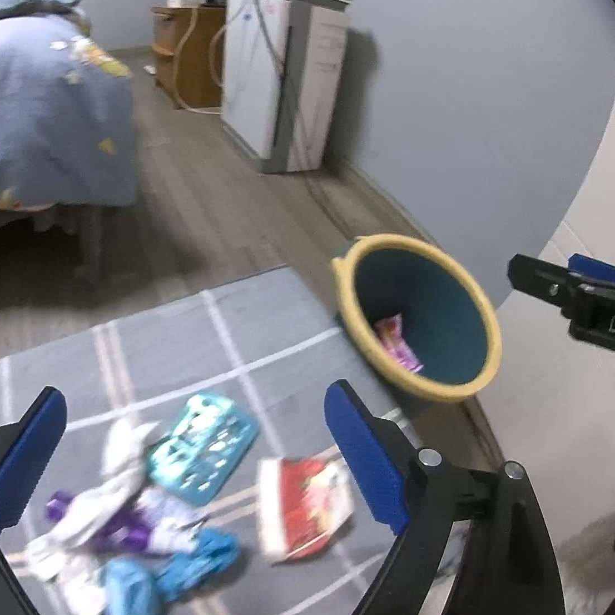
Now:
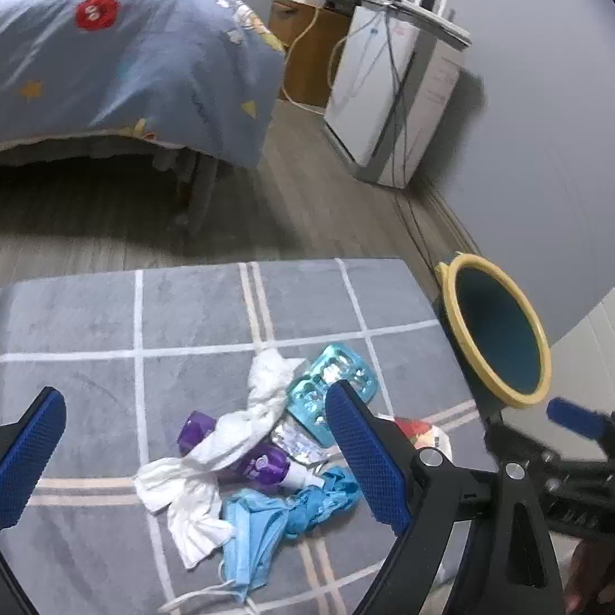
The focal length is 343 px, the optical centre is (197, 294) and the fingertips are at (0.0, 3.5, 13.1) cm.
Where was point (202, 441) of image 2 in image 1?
[60, 521]
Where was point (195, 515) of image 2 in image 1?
[79, 583]
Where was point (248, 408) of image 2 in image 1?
[102, 484]
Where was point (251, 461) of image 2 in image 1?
[113, 533]
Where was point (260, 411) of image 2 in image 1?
[113, 485]
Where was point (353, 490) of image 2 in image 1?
[223, 553]
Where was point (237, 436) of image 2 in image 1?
[89, 515]
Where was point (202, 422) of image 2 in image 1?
[59, 503]
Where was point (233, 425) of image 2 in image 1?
[86, 503]
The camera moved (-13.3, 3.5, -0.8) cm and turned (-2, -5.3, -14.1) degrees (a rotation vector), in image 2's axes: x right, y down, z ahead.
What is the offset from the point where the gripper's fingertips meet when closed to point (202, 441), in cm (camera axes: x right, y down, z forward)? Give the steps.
In image 1: (60, 521)
Lens distortion: too large to triangulate
Depth by eye ≈ 23.6 cm
Right of the camera ≈ 0.4 cm
Down from the camera ≈ 10.8 cm
Offset = (right, down, depth) - fingertips = (0.4, 10.8, 23.6) - (0.0, 3.5, 13.1) = (0.4, 7.3, 10.5) cm
Between the fingers? no
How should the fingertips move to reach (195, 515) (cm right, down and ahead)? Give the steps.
In image 1: (79, 583)
Lens distortion: too large to triangulate
Depth by eye ≈ 22.2 cm
Right of the camera ≈ -0.1 cm
Down from the camera ≈ 16.8 cm
Offset = (right, down, depth) - fingertips = (-0.1, 16.8, 22.2) - (0.0, 3.5, 13.1) = (-0.1, 13.3, 9.1) cm
Between the fingers? no
